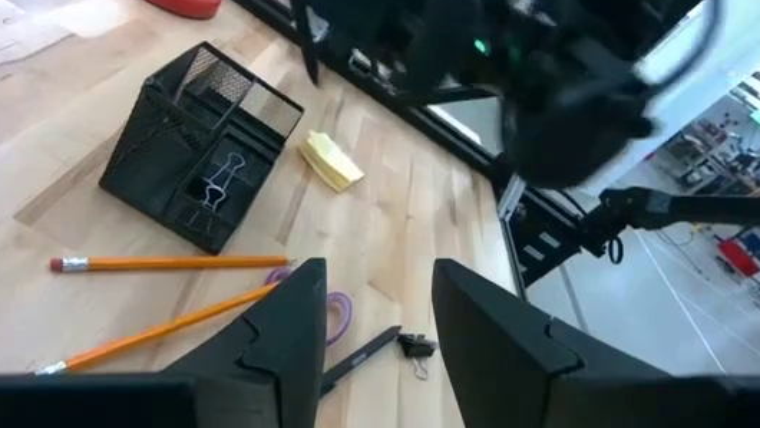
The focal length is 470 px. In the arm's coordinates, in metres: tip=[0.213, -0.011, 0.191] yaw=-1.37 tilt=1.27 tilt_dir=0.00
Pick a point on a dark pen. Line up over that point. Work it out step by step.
Dark pen: at (364, 355)
Going straight down, the gripper lands: below the picture
Gap right in the picture ≈ 0.129 m
Gap up in the picture ≈ 0.112 m
Picture right, in the arm's axes = (cos(yaw), sin(yaw)) = (cos(-1.37), sin(-1.37)) = (0.199, -0.980)
Picture up, in the arm's axes = (-sin(yaw), cos(yaw)) = (0.980, 0.199)
Move = gap right × picture right + gap up × picture up = 0.129 × (0.199, -0.980) + 0.112 × (0.980, 0.199) = (0.135, -0.104) m
Goal = tip + move = (0.213, -0.011) + (0.135, -0.104) = (0.348, -0.115) m
Distance to move = √(0.135² + (-0.104)²) = 0.170 m
Lined up before moving (within 0.02 m)? 0.170 ≥ 0.02, so no
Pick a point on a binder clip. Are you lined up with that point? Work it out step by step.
Binder clip: at (217, 193)
Going straight down, the gripper lands: below the picture
Gap right in the picture ≈ -0.008 m
Gap up in the picture ≈ 0.208 m
Picture right, in the arm's axes = (cos(yaw), sin(yaw)) = (cos(-1.37), sin(-1.37)) = (0.199, -0.980)
Picture up, in the arm's axes = (-sin(yaw), cos(yaw)) = (0.980, 0.199)
Move = gap right × picture right + gap up × picture up = -0.008 × (0.199, -0.980) + 0.208 × (0.980, 0.199) = (0.202, 0.049) m
Goal = tip + move = (0.213, -0.011) + (0.202, 0.049) = (0.415, 0.038) m
Distance to move = √(0.202² + 0.049²) = 0.208 m
Lined up (within 0.02 m)? 0.208 ≥ 0.02, so no
